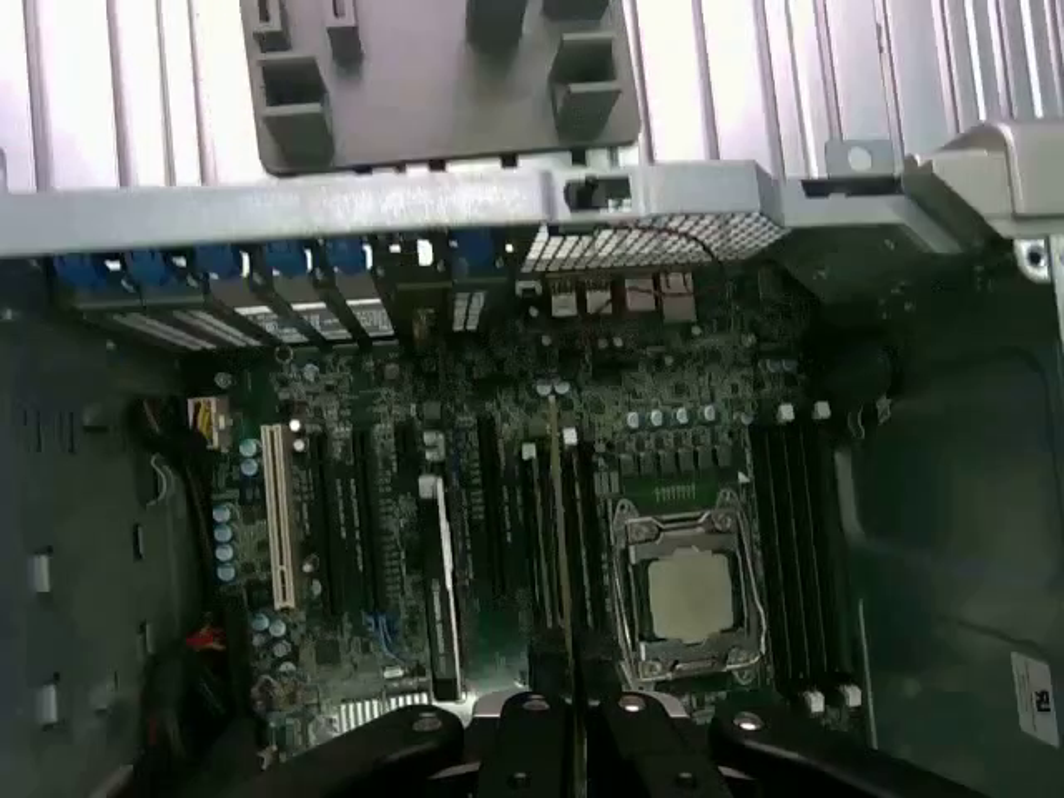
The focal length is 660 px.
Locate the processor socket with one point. [685, 596]
